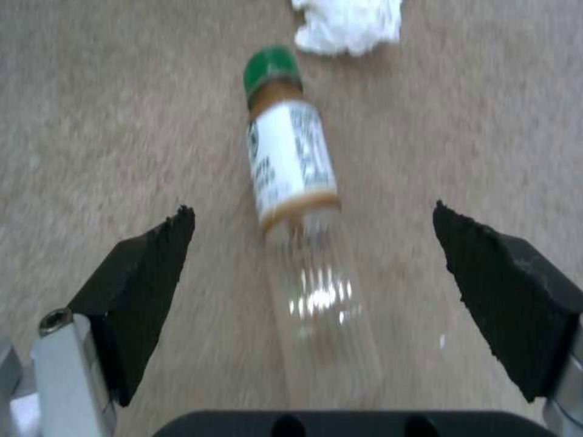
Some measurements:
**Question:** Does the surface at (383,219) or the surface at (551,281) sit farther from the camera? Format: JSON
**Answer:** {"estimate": "surface at (383,219)"}

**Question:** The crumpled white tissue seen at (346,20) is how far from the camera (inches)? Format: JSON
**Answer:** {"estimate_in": 9.0}

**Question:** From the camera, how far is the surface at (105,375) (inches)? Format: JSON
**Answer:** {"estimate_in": 2.9}

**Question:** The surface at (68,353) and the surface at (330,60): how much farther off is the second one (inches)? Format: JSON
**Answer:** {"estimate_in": 7.1}

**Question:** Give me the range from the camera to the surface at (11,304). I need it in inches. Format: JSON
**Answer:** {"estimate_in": 7.5}

